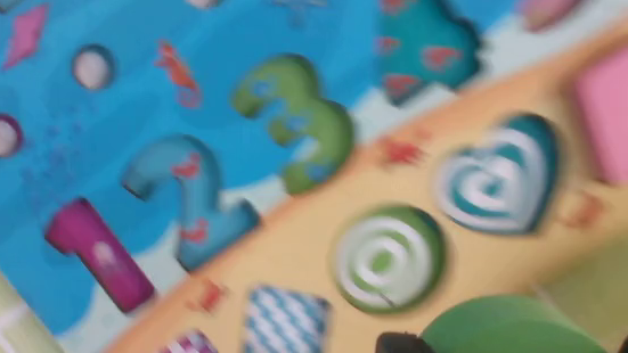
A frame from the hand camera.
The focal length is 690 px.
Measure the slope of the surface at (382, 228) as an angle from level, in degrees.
0°
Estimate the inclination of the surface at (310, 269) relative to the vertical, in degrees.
89°
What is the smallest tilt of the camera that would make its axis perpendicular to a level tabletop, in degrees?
7°
